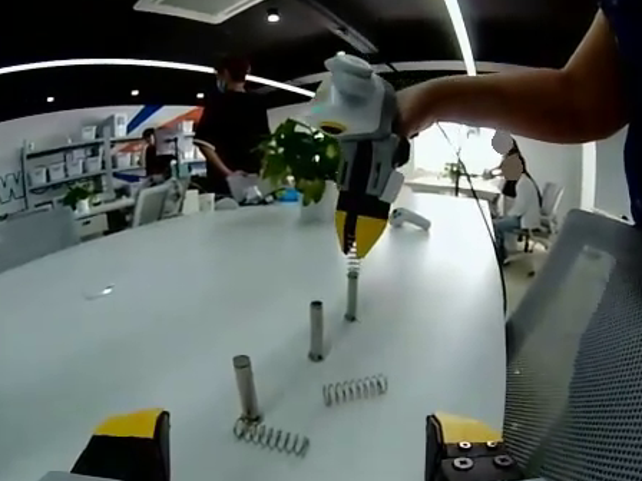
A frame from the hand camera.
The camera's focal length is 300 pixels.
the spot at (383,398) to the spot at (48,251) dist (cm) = 116.9
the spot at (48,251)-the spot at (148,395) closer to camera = spot at (148,395)
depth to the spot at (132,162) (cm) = 461.4
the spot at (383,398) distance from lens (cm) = 22.0
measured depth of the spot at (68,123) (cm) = 352.7
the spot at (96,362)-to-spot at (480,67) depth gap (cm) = 371.5
